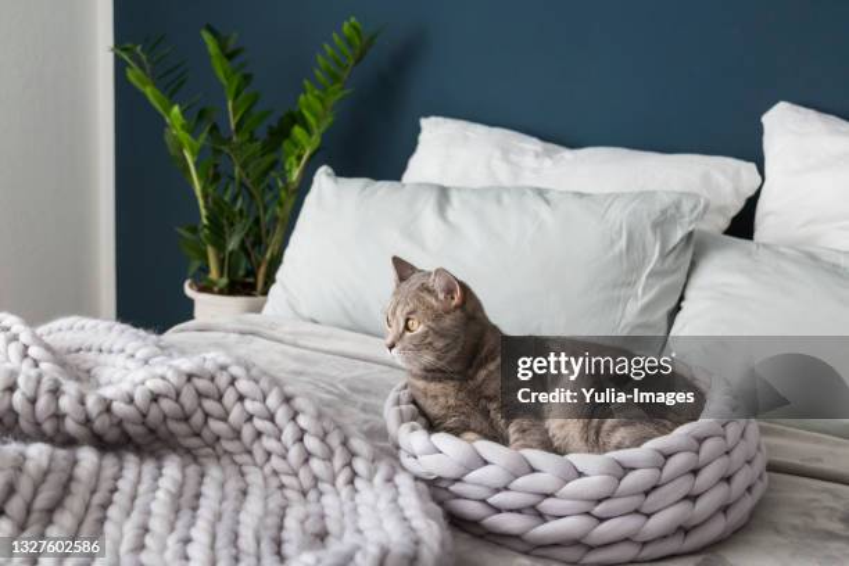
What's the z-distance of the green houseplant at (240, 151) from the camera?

About 2912mm

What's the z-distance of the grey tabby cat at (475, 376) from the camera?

About 1851mm

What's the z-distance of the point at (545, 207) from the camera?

About 2290mm

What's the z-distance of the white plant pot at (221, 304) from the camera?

About 2992mm

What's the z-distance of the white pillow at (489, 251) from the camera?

About 2276mm

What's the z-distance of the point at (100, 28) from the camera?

About 3533mm

